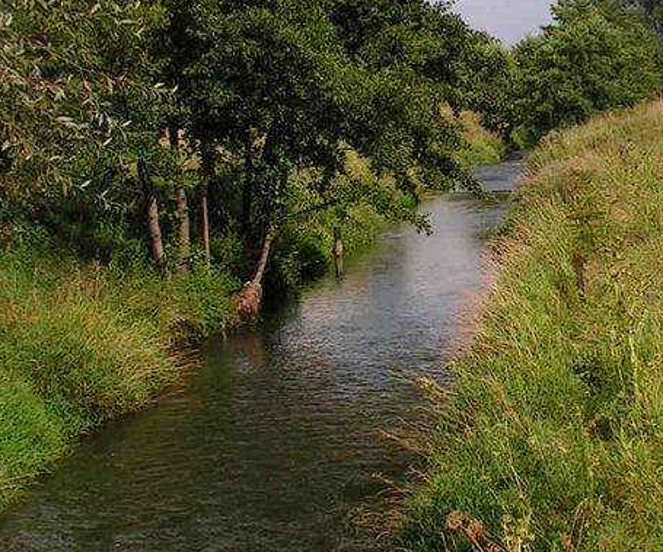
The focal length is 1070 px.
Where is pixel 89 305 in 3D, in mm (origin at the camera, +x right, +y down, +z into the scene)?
(-3541, 424, 16120)

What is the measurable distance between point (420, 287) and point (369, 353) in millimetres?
6144

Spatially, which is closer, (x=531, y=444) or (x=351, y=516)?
(x=531, y=444)

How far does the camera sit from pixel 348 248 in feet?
97.6

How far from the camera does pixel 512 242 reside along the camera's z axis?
1577 cm

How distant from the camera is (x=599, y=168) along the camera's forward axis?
18159 mm

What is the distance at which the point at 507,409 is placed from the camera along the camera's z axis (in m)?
8.06

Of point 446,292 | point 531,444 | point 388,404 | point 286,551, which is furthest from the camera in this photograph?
point 446,292

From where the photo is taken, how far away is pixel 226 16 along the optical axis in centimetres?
1801

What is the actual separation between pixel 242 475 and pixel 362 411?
2.55m

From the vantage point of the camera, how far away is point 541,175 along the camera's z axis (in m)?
29.4

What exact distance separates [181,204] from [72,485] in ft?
33.3

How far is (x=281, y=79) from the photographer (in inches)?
730

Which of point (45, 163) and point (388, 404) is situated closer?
point (45, 163)

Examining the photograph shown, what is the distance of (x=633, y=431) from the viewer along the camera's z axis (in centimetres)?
685

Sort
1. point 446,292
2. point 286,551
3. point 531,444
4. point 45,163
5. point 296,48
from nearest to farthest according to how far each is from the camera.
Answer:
point 45,163, point 531,444, point 286,551, point 296,48, point 446,292

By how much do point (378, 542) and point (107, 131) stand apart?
475cm

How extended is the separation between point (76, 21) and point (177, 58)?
1296cm

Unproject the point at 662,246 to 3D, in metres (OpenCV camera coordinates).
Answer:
(3.38, -0.30, 10.79)

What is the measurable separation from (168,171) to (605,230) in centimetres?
927

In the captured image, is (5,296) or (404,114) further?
(404,114)

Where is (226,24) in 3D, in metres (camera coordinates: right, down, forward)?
(-1.72, -4.18, 17.89)

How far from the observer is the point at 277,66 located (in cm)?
1830
